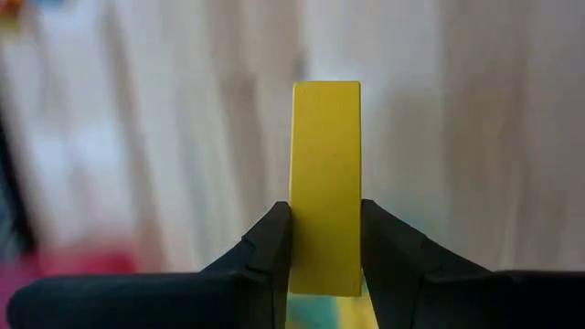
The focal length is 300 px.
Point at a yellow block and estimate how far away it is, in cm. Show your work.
Pixel: (325, 147)
Endpoints: (325, 81), (325, 294)
Span in the image = 294 − 81 = 213 px
Real span ≈ 7.1 cm
Distance = focal length × real span / span in the image = 300 × 7.1 / 213 = 10.0 cm
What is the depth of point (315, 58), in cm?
21.0
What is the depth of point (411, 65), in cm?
18.9
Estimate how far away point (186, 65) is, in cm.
25.1
